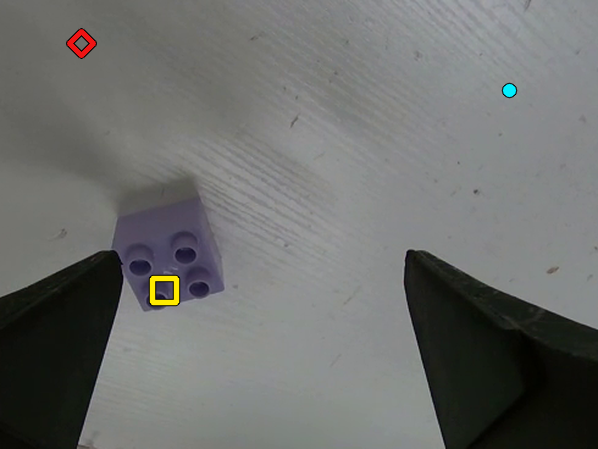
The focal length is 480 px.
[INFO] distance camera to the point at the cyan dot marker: 18 centimetres
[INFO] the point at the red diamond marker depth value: 14 centimetres
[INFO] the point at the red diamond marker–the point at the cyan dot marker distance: 15 centimetres
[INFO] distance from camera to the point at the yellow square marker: 17 centimetres
